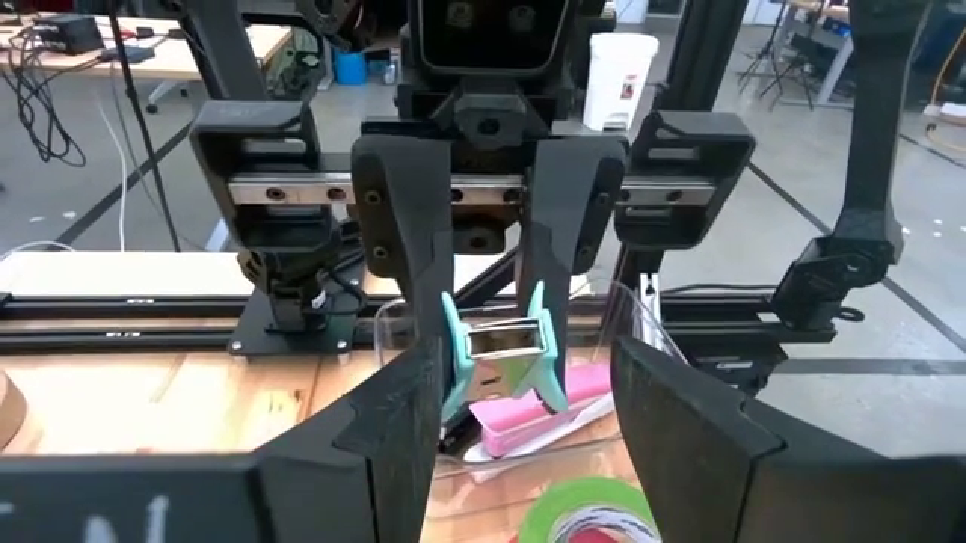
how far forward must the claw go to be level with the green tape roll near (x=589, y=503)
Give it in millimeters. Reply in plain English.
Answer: The forward offset of the green tape roll near (x=589, y=503) from the gripper's fingertips along the gripper's pointing direction is 170 mm.
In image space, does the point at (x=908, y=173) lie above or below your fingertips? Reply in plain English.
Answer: In the frame, the point at (x=908, y=173) is above the fingertips.
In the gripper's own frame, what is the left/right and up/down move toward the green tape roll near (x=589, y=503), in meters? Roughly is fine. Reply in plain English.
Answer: In the gripper's frame, pointing the fingers straight at the green tape roll near (x=589, y=503) calls for a shift of 0.06 m to the right and 0.21 m down.
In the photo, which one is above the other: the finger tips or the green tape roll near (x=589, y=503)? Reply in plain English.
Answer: In the photo, the finger tips are above the green tape roll near (x=589, y=503).
